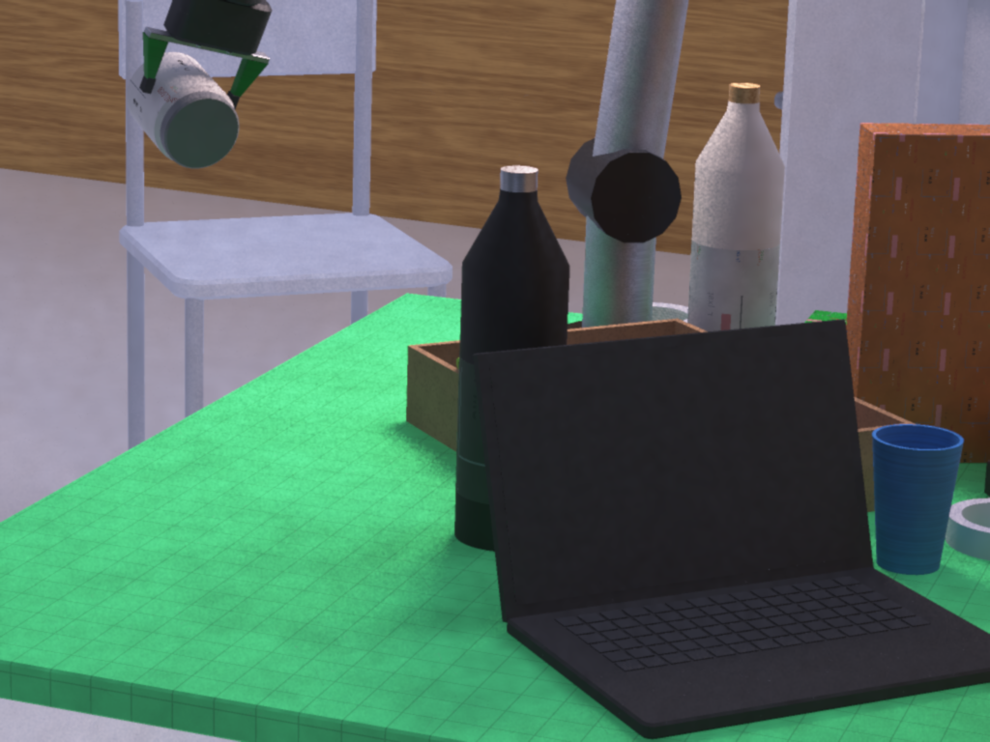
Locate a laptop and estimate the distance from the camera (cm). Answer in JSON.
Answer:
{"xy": [702, 530], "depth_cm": 202.3}

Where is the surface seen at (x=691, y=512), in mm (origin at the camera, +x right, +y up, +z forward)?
(153, -110, 2020)

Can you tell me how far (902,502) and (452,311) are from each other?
3.022 feet

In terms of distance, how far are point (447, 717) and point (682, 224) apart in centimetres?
444.1

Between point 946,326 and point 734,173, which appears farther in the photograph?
point 734,173

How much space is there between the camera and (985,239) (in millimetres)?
2353

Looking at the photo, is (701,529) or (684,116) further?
(684,116)

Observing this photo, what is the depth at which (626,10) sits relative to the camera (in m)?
2.593

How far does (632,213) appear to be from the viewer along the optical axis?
8.582 ft

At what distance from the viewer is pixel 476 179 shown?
636.7 cm

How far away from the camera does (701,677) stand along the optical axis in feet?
6.057

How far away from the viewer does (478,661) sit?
1895mm

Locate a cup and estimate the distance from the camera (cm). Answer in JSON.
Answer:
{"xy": [913, 495], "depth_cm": 208.1}

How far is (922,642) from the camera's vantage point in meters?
1.928

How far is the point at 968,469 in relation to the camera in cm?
239.3

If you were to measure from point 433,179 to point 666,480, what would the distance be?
14.588ft

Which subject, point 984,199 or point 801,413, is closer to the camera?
point 801,413

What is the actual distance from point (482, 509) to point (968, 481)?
49.7 centimetres

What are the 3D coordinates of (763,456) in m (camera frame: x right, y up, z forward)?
(0.212, -0.068, 2.051)
